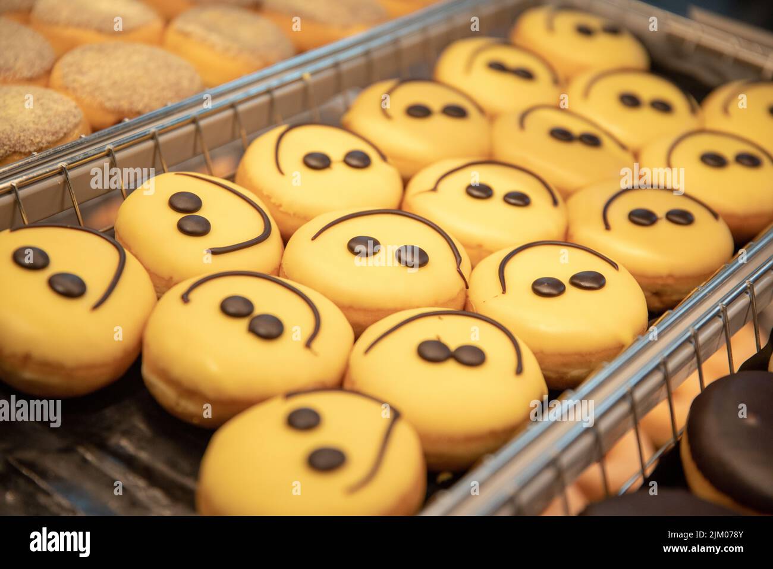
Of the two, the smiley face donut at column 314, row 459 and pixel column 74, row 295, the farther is pixel column 74, row 295.
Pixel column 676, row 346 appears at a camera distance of 51cm.
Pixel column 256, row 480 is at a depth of 44cm.
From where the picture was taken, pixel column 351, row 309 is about 55cm away.
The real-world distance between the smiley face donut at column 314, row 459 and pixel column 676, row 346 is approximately 18cm.
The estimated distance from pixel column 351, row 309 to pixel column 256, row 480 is 13cm.
